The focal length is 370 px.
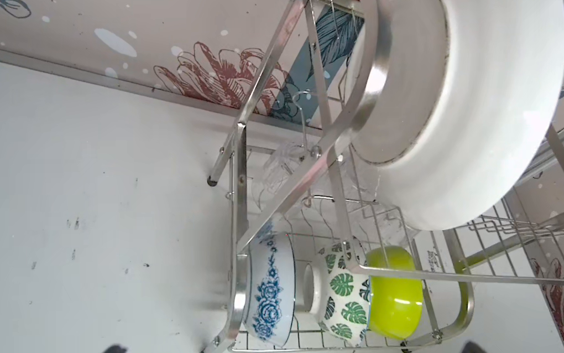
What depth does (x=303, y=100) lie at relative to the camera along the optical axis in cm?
70.5

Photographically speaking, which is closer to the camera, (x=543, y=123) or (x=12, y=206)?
(x=543, y=123)

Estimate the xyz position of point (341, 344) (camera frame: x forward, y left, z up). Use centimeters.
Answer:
(55.1, -8.6, -22.2)

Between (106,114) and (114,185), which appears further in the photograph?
(106,114)

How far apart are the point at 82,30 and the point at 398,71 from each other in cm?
50.2

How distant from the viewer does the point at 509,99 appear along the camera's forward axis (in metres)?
0.189

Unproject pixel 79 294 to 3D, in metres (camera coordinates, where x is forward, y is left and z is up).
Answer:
(0.448, 0.233, -0.125)

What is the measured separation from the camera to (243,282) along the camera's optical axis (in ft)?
1.247

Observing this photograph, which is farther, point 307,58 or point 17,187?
point 307,58

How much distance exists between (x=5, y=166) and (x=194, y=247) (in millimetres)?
252

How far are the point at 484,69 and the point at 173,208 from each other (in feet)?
1.457

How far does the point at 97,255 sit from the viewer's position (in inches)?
18.62

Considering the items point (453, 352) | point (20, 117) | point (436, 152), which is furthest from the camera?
point (453, 352)

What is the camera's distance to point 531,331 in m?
0.722

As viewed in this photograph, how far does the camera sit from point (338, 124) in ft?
0.745

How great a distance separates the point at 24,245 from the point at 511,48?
51.0 cm

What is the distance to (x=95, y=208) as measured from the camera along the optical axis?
0.497 m

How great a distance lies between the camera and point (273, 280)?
1.287ft

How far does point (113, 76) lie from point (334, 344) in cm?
52.6

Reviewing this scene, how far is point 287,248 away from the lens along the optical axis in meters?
0.410

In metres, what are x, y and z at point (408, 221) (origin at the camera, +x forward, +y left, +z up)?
(0.270, -0.091, -0.029)

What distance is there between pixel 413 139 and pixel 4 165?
49.5 centimetres

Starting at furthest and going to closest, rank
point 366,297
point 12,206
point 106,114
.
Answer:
1. point 106,114
2. point 12,206
3. point 366,297
